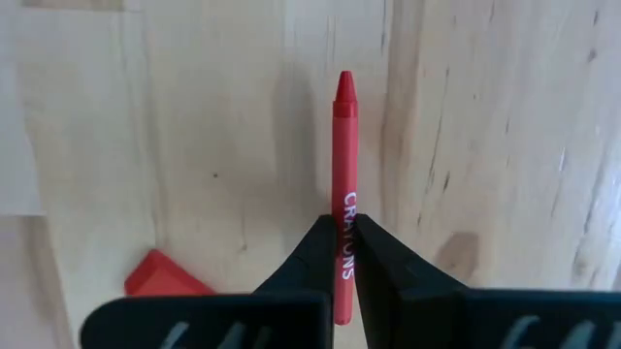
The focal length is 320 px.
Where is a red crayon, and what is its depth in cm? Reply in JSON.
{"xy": [345, 102], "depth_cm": 8.9}
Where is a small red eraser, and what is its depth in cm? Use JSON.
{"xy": [158, 277], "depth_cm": 11.3}
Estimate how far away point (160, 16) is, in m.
0.093
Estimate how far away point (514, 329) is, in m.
0.037
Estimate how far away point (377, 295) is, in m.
0.070
